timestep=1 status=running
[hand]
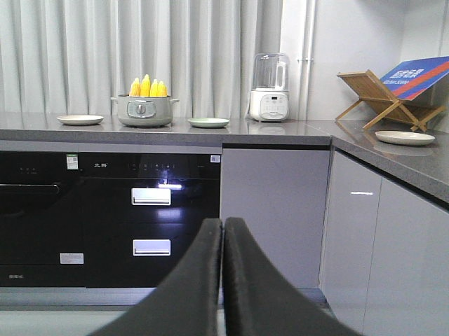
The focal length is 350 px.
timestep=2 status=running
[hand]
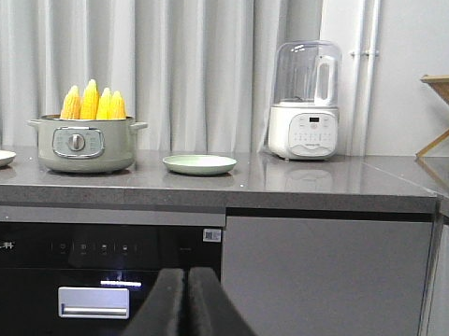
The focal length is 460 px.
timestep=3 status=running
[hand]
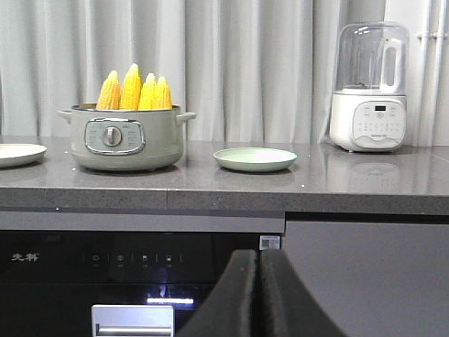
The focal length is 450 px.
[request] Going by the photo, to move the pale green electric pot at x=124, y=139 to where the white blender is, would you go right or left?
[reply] right
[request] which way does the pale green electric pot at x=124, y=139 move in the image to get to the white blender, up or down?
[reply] up
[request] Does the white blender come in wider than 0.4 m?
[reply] nope
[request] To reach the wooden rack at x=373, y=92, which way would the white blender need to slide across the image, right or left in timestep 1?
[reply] right
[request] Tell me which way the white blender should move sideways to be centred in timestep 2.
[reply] left
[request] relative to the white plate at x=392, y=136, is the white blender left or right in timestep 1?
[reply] left
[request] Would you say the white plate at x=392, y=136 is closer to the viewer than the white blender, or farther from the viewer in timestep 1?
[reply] closer
